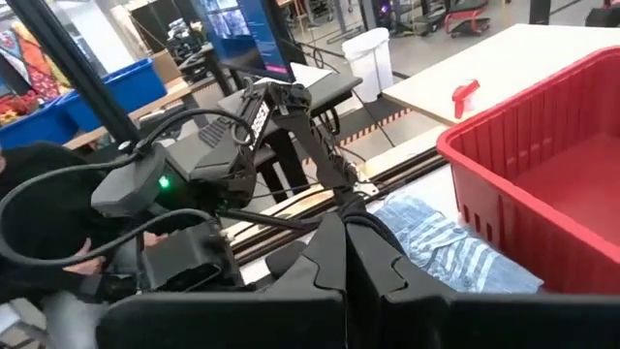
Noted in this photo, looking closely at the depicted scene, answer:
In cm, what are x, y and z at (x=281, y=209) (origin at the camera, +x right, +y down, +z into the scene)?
(-9.2, 10.1, 94.2)

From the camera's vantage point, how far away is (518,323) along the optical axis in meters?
0.03

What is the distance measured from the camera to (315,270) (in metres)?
0.07

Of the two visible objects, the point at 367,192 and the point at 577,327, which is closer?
the point at 577,327

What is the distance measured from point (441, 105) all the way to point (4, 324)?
67.66 inches

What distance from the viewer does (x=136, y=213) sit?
0.31m

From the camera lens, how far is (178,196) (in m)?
0.33

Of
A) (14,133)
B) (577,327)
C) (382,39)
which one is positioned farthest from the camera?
(382,39)

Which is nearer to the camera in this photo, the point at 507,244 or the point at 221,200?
the point at 221,200

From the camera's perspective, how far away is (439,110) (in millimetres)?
1055

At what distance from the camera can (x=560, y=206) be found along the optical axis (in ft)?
2.05

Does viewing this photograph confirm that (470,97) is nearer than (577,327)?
No

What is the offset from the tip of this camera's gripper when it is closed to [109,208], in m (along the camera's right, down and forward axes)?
(-0.207, 0.013, 0.192)

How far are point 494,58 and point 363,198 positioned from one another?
83.6 centimetres

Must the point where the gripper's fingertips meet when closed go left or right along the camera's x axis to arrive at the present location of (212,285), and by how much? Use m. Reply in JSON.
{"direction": "left", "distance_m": 0.097}

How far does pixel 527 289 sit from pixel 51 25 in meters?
0.75

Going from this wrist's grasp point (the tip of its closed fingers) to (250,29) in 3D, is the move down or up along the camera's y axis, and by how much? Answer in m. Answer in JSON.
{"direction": "up", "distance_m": 0.498}

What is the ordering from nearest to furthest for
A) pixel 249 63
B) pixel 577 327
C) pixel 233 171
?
pixel 577 327
pixel 233 171
pixel 249 63

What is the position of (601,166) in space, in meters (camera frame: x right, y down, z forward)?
(0.617, -0.021, 0.663)

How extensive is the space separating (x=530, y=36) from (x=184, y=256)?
1537 mm

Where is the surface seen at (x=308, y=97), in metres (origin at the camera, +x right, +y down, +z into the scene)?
(-0.007, -0.144, 0.573)

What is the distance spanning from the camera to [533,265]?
51.2 centimetres

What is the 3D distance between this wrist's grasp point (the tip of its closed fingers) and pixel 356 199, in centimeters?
74.7

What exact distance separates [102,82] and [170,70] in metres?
1.93

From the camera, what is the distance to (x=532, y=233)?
18.36 inches

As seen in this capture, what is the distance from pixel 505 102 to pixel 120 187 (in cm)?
67.8

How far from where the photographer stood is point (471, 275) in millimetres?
395
